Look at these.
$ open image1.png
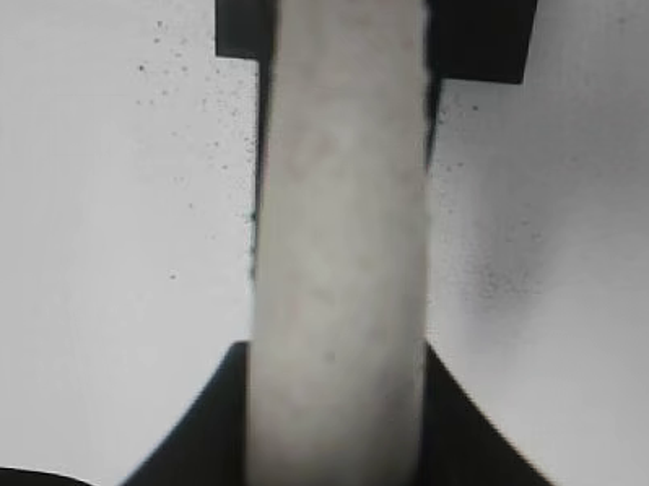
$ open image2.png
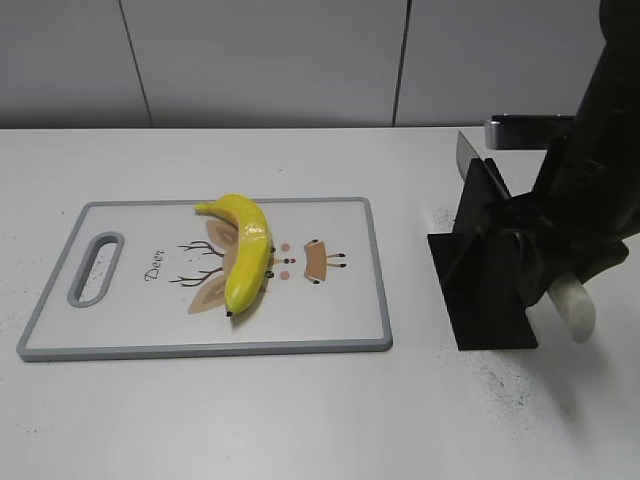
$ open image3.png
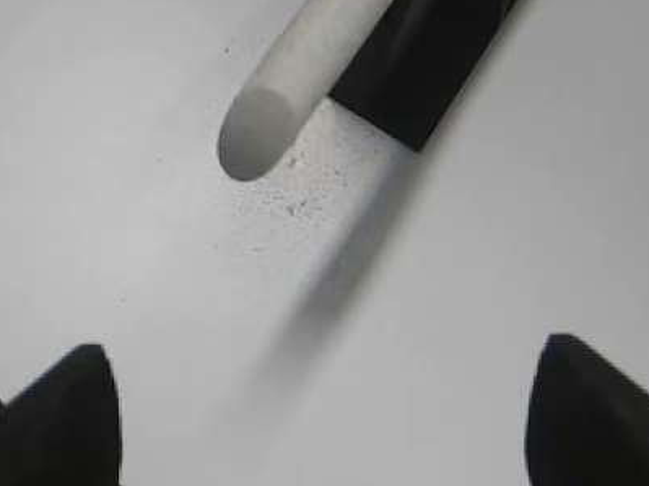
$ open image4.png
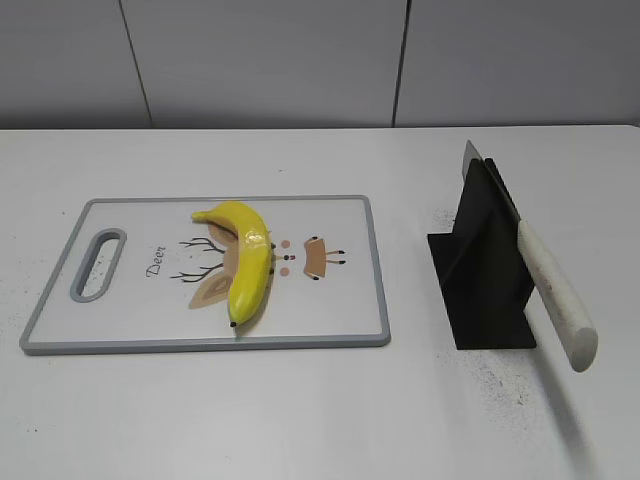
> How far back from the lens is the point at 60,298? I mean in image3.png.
32.6 cm
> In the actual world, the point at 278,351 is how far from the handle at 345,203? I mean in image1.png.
1.8 cm
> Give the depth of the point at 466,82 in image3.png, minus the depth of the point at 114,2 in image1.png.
16.6 cm
